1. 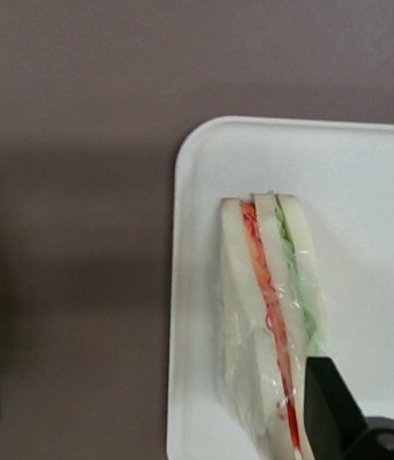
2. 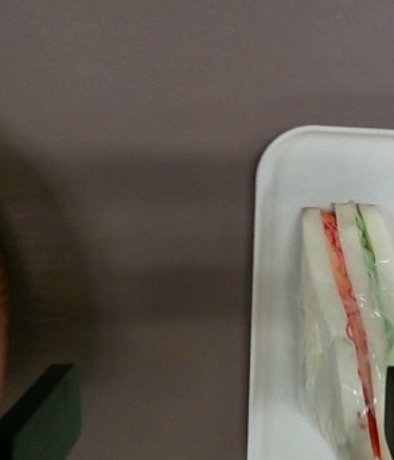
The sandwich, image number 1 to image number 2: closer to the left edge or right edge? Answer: right edge
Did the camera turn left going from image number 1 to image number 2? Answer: yes
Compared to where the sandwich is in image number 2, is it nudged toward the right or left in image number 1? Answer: left
